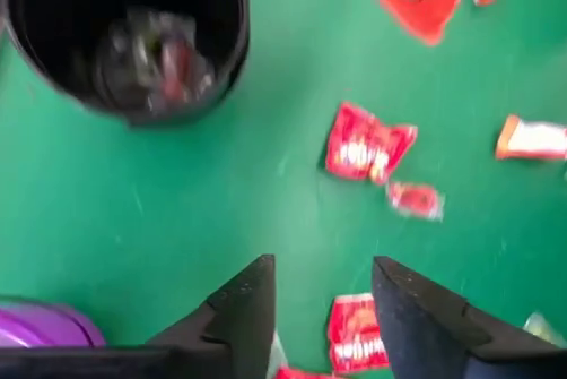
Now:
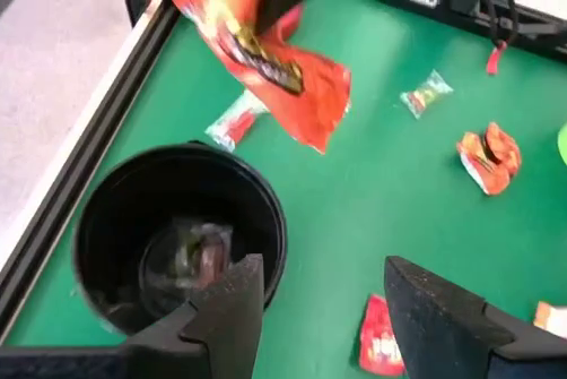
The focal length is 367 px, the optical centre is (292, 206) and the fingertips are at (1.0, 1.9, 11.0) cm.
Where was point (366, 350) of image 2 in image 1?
[333, 154]
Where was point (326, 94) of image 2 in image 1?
out of view
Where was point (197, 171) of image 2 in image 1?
out of view
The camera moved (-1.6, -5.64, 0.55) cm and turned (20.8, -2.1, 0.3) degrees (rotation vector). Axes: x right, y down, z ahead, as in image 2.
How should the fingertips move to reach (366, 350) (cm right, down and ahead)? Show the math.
Same point in image 1: (333, 154)
Lens distortion: small
Corrected for the turn = (333, 154) rotated by (-20.8, 2.1, -0.3) degrees = (348, 289)
Disparity in y = 289 - 350 = -61 px
Pixels from centre = 289 - 206 = 83 px
Depth = (focal length * move down - pixels from centre * move ahead) / disparity = (367 * (-5.64) - 83 * 0.55) / (-61) = (-2069.88 - 45.65) / (-61) = -2115.53 / (-61) = 34.7 cm
Right of the camera = (x - centre x) * depth / focal length = (366 - 292) * 34.7 / 367 = 7.0 cm
Down from the camera = (y - centre y) * depth / focal length = (350 - 206) * 34.7 / 367 = 13.6 cm
Offset = (right, down, depth) - fingertips = (7.0, 13.6, 34.7) - (1.0, 1.9, 11.0) = (6.0, 11.7, 23.7) cm
If I closed now, would that point be between the fingertips? no
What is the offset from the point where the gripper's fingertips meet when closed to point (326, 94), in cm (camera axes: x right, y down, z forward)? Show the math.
Same point in image 1: out of view, so can't triangulate
Depth by eye ~ 13.3 cm
Right of the camera = (x - centre x) * depth / focal length = (326 - 292) * 13.3 / 367 = 1.2 cm
Down from the camera = (y - centre y) * depth / focal length = (94 - 206) * 13.3 / 367 = -4.1 cm
Offset = (right, down, depth) - fingertips = (1.2, -4.1, 13.3) - (1.0, 1.9, 11.0) = (0.2, -6.0, 2.3) cm
If I closed now, would that point be between the fingertips? no
